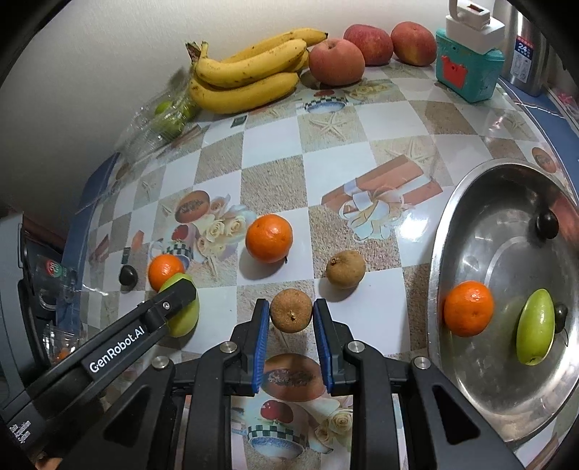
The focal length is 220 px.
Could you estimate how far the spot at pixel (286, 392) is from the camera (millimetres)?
That's 143 mm.
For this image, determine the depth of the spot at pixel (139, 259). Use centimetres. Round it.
Close to 24 cm.
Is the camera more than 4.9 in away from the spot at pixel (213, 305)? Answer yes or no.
Yes.
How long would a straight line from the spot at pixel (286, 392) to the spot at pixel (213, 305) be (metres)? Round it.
Looks like 0.10 m.
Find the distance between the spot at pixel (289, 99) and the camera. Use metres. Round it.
0.24 m from the camera.
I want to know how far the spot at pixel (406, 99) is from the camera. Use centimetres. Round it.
Looks like 19 cm.
